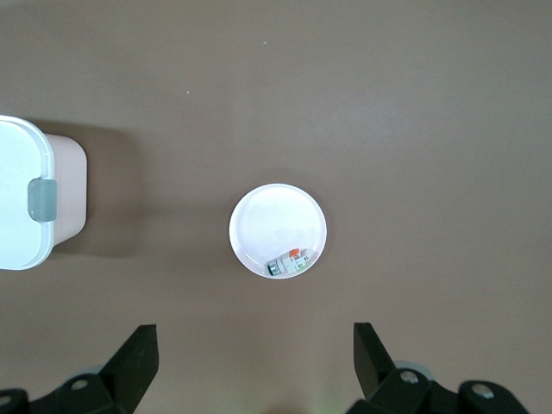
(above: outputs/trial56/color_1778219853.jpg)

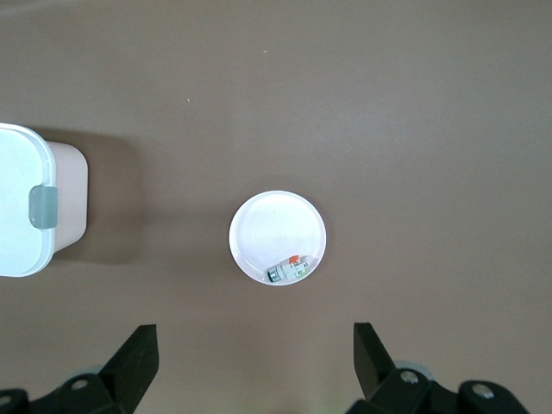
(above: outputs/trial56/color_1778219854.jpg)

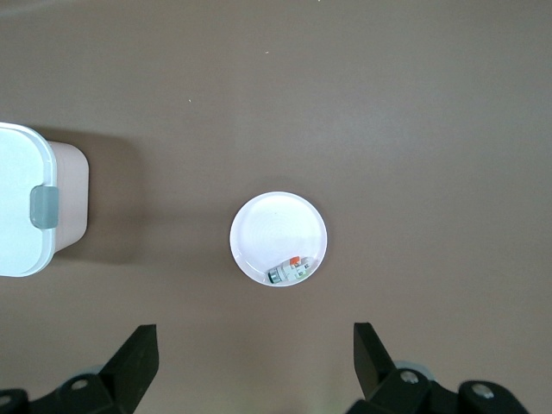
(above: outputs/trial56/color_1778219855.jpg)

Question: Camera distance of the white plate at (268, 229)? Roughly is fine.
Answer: 0.64 metres

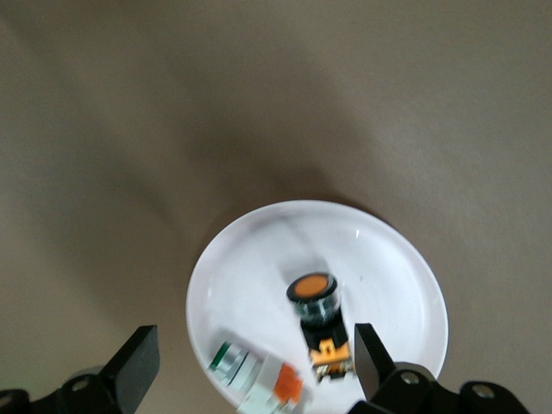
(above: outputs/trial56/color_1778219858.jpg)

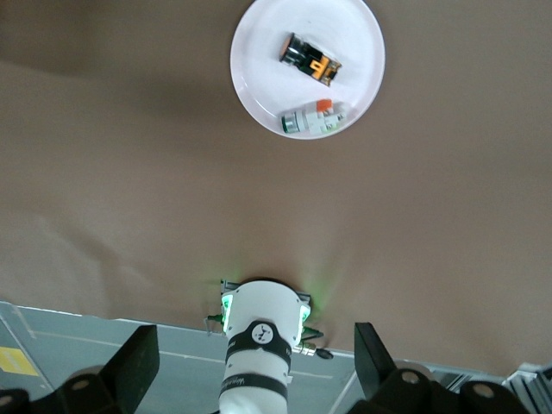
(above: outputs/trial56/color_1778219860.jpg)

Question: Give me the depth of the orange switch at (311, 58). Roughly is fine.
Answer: 0.37 metres

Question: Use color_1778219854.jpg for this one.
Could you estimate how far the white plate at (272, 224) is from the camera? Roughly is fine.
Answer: 0.64 metres

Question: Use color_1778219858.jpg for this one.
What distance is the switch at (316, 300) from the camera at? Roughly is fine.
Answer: 0.20 metres

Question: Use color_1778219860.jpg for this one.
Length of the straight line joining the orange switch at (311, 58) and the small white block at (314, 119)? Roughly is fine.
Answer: 0.08 metres

